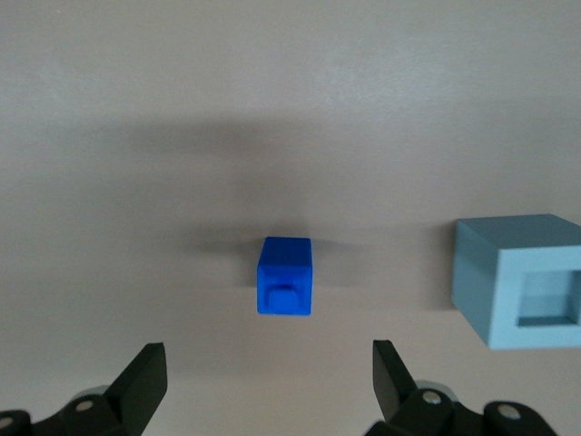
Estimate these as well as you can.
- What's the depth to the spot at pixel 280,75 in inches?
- About 12.2in.
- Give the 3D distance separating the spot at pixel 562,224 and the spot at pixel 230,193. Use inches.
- About 12.1in.
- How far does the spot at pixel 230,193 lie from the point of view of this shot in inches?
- About 13.4in.
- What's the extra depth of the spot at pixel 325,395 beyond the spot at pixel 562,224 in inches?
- About 3.8in.
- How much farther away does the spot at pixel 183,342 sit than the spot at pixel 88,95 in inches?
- About 2.9in.
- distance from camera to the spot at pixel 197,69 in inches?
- About 12.2in.
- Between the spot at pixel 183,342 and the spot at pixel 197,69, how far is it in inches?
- About 11.3in.
